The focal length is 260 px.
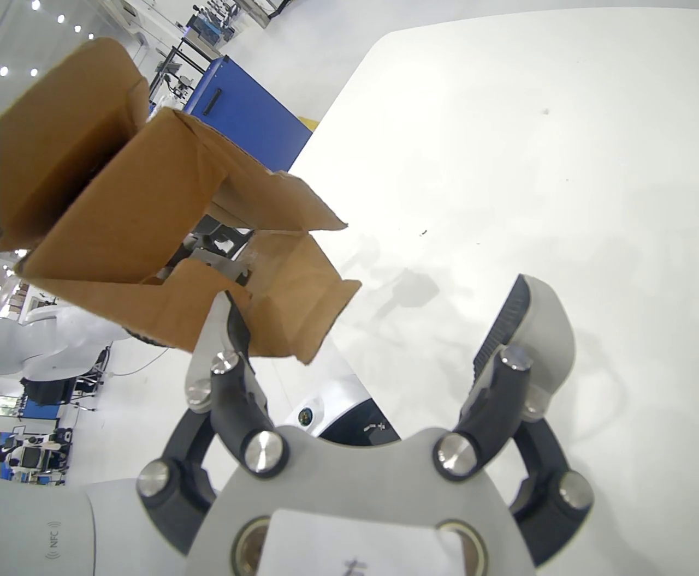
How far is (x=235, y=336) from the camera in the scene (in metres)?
0.10

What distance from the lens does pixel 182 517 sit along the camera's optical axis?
0.06 meters

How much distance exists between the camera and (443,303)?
31.1 cm

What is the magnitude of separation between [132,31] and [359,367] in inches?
289.53

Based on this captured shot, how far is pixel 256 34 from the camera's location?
195.52 inches

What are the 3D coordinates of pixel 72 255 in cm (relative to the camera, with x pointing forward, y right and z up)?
(8.2, -9.8, 0.8)

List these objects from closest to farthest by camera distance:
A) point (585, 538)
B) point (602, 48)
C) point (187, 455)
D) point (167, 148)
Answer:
point (187, 455)
point (167, 148)
point (585, 538)
point (602, 48)

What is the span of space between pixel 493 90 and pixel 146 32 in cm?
709.1

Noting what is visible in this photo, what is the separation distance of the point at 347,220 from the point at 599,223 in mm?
337

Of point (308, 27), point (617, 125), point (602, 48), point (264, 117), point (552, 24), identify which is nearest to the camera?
point (617, 125)

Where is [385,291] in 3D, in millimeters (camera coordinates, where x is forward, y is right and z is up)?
(367, 42, -18)

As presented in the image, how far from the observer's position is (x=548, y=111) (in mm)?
310

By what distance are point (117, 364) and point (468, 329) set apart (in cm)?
504.4

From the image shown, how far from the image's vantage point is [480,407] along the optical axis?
0.228ft

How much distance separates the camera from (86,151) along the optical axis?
8.2 centimetres

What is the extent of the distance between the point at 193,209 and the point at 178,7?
23.816 feet

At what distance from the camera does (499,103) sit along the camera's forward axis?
0.36 metres

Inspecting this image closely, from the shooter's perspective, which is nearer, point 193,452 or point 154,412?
point 193,452

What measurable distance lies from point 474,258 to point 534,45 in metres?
0.33

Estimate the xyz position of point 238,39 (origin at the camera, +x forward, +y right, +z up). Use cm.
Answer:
(491.7, -238.3, 478.9)

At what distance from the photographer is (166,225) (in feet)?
0.35

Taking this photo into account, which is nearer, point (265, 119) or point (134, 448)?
point (265, 119)

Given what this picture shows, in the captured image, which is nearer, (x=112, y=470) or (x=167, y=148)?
(x=167, y=148)
